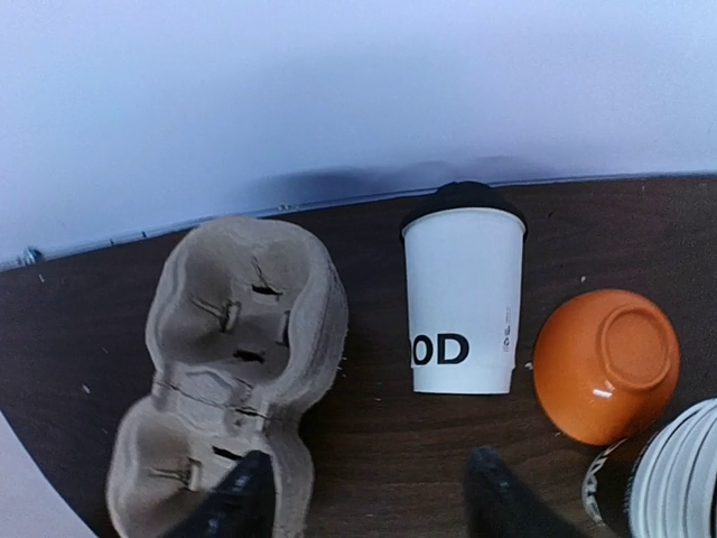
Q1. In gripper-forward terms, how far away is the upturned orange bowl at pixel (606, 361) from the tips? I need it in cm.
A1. Approximately 9.0cm.

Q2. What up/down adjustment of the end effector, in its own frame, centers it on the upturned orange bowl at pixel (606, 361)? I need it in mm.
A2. Down by 41mm.

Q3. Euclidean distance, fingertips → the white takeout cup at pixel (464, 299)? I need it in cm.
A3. Approximately 12.6cm.

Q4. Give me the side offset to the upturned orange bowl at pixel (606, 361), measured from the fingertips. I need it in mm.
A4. Right by 144mm.

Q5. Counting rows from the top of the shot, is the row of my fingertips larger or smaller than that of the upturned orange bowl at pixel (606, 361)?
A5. Larger.

